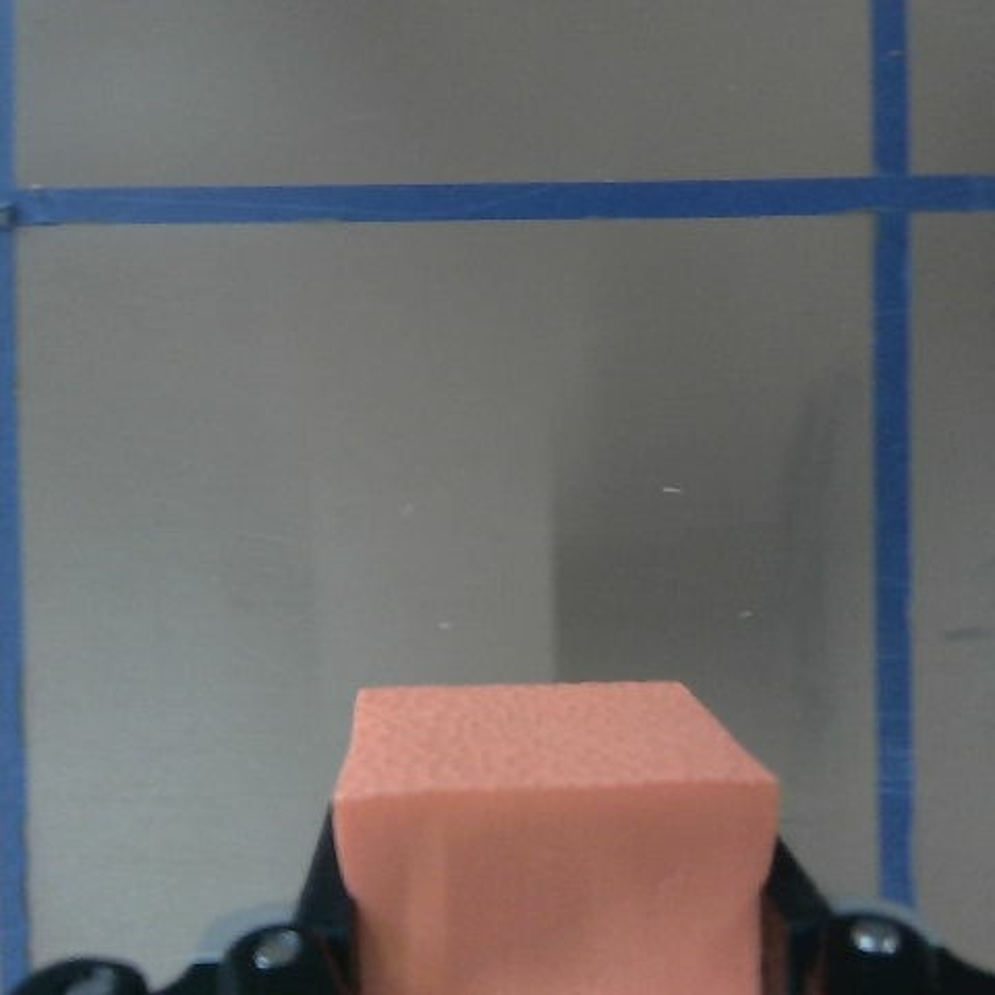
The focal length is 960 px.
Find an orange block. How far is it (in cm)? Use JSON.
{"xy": [544, 838], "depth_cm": 11.8}
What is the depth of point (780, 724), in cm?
26.1
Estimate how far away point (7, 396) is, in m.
0.263
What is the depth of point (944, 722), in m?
0.261
